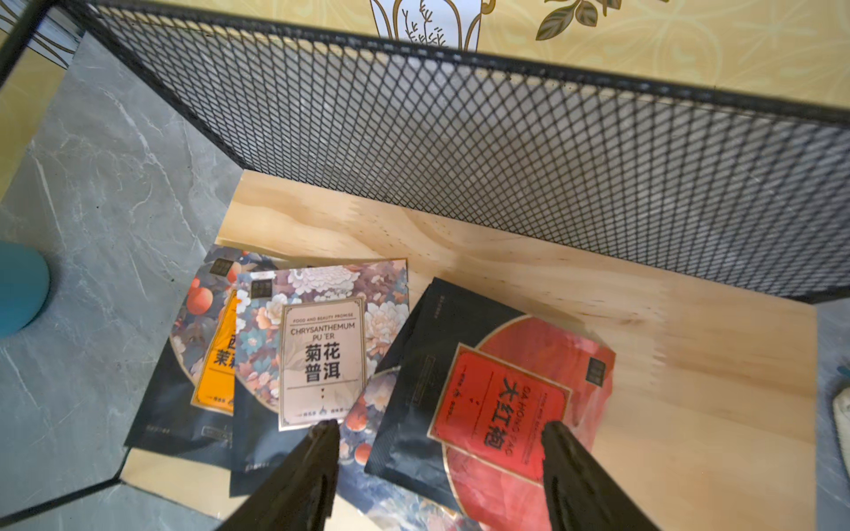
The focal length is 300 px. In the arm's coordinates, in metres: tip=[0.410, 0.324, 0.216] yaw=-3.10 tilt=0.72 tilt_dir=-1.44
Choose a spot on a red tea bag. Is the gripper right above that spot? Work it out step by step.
Red tea bag: at (505, 405)
Going straight down, the gripper lands at: (441, 417)
Error right in the picture ≈ 0.026 m
Error up in the picture ≈ 0.005 m
Picture right, in the arm's axes = (cos(yaw), sin(yaw)) = (cos(-3.10), sin(-3.10)) = (-0.999, -0.042)
Picture up, in the arm's axes = (-sin(yaw), cos(yaw)) = (0.042, -0.999)
Move = error right × picture right + error up × picture up = 0.026 × (-0.999, -0.042) + 0.005 × (0.042, -0.999) = (-0.026, -0.006) m
New position = tip + move = (0.410, 0.324) + (-0.026, -0.006) = (0.384, 0.318) m
Length of the move = √((-0.026)² + (-0.006)²) = 0.027 m
Lined up (within 0.02 m)? 0.027 ≥ 0.02, so no
